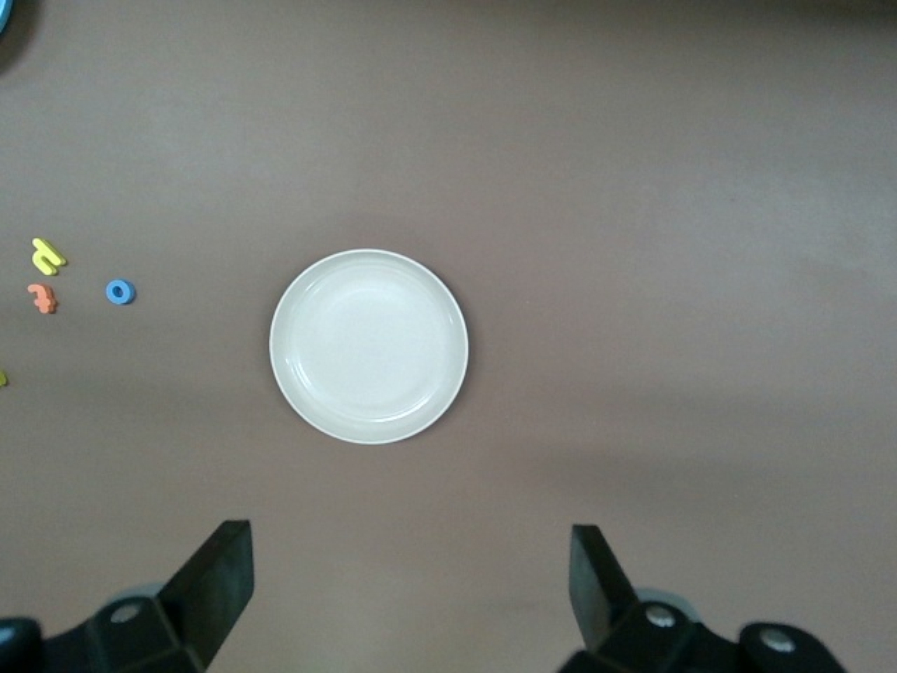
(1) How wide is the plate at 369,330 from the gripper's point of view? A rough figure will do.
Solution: 20 centimetres
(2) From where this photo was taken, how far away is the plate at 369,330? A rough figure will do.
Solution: 56 centimetres
